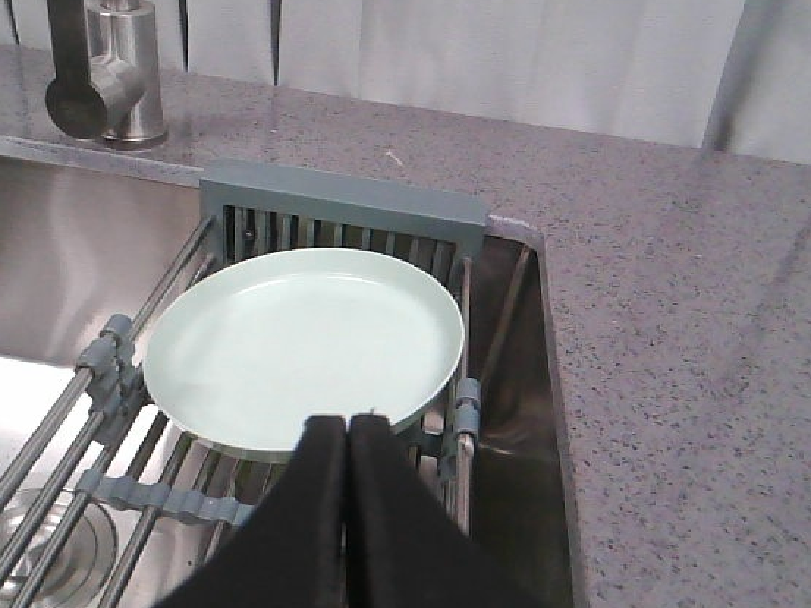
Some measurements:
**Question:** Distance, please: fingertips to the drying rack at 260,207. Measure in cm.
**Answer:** 38.6 centimeters

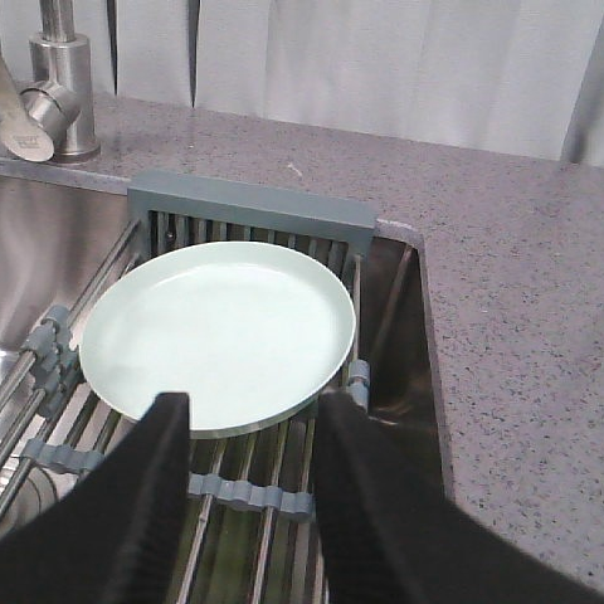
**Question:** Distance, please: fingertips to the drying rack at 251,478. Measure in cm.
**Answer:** 27.1 centimeters

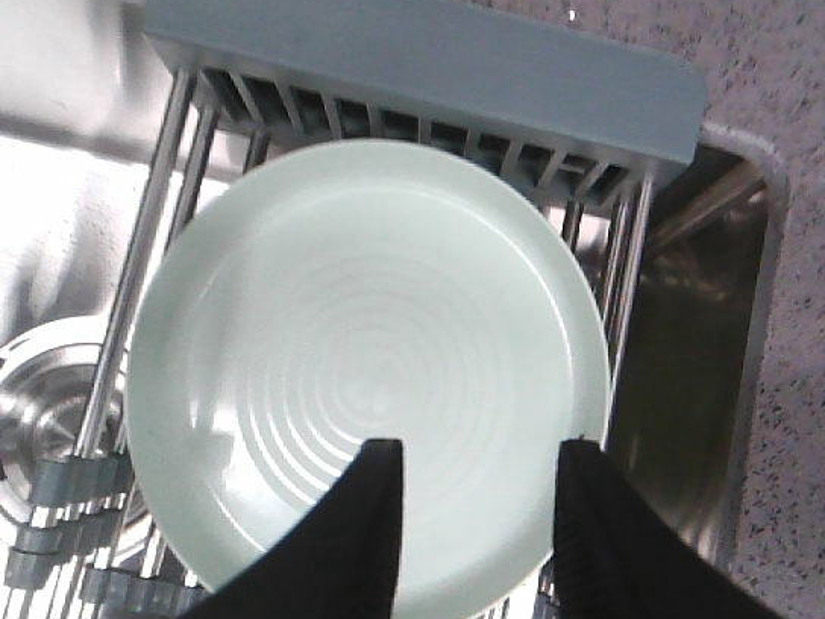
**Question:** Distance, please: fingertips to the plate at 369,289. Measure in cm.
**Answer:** 18.8 centimeters

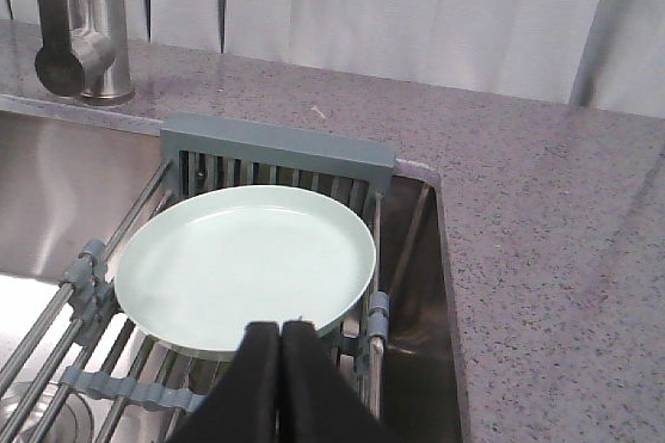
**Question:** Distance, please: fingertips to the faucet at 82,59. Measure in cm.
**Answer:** 39.7 centimeters

